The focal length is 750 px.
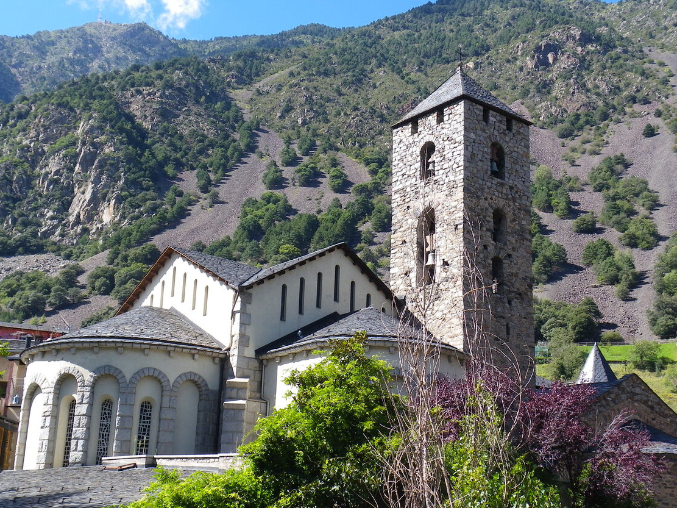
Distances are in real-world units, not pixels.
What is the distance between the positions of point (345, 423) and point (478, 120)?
17020mm

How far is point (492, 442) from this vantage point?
10.6 meters

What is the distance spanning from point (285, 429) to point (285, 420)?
1.02 feet

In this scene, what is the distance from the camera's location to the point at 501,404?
2151 cm

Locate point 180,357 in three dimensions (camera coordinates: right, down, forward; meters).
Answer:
(-5.33, 3.48, 25.48)

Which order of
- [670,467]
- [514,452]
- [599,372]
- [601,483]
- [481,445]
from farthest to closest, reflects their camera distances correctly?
[599,372] → [670,467] → [601,483] → [514,452] → [481,445]

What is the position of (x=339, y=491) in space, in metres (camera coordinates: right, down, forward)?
(0.03, 5.05, 15.98)

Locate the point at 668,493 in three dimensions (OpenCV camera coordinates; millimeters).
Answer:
(11839, 8562, 26776)

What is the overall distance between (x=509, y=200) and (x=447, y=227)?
10.9ft

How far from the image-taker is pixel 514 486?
10.9 meters

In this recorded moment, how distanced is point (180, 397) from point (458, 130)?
1457 centimetres

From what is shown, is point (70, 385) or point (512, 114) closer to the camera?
point (70, 385)

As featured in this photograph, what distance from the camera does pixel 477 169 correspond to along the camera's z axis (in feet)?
96.0

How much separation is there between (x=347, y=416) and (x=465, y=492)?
6846 mm

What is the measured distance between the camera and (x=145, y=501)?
14.3 meters

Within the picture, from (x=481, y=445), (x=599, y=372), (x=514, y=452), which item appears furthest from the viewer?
(x=599, y=372)

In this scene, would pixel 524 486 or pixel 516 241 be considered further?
pixel 516 241

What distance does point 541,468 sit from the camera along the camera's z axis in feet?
68.4

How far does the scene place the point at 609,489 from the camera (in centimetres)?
2198

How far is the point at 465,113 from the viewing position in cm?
2967

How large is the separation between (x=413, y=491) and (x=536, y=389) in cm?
1918

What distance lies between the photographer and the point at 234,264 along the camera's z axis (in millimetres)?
30033

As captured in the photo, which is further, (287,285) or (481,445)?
(287,285)
